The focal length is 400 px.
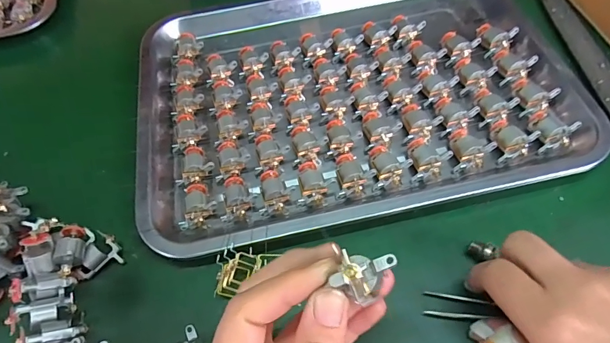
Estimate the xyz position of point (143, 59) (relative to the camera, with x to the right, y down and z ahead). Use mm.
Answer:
(-148, -103, 377)

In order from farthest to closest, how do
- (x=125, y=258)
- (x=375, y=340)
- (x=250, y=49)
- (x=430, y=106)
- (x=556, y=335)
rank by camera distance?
(x=250, y=49), (x=430, y=106), (x=125, y=258), (x=375, y=340), (x=556, y=335)

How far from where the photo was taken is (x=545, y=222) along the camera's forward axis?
0.887ft

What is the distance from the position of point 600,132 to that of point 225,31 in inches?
13.48

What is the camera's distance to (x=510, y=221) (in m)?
0.272

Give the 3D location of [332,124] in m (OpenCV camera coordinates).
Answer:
(0.022, -0.037, 0.322)

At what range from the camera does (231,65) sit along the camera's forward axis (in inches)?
14.27

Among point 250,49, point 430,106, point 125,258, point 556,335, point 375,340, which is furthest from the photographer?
point 250,49

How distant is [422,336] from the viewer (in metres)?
0.235

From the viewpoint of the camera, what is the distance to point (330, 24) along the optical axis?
0.414 m

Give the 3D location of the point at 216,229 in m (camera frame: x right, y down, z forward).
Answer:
(-0.064, 0.043, 0.294)

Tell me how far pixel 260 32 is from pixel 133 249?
24.2 centimetres

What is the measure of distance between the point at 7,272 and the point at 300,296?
234 millimetres

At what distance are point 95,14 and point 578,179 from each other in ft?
1.712

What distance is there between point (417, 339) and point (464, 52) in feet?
0.800

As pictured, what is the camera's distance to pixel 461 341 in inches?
9.02

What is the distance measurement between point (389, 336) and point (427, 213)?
0.093 metres

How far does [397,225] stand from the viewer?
0.928ft

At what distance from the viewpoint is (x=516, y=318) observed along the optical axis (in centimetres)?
19.0

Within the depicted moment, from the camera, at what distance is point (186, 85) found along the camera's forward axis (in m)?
0.361

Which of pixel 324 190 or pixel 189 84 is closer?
pixel 324 190

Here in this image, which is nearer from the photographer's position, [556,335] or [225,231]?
[556,335]

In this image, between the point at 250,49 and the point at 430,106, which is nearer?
the point at 430,106
